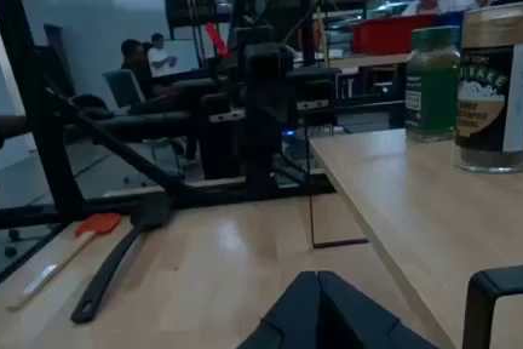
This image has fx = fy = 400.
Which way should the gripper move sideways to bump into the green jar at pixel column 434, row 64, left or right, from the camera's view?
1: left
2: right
2
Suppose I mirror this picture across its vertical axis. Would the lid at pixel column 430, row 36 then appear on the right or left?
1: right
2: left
2
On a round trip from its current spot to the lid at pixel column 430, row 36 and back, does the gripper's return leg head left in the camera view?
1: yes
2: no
1
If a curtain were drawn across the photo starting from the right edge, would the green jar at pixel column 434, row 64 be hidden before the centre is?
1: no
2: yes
2
